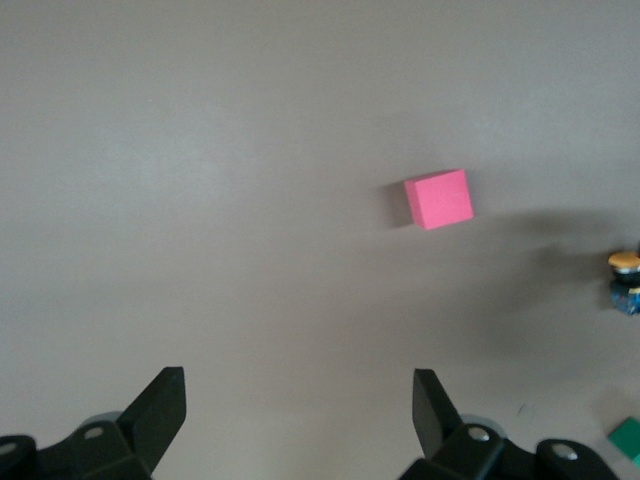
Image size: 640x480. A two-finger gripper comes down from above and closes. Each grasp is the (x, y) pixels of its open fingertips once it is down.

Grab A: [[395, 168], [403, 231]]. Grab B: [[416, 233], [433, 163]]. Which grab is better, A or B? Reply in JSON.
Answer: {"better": "B", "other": "slips"}

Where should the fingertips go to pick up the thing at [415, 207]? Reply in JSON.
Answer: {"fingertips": [[432, 165], [437, 230]]}

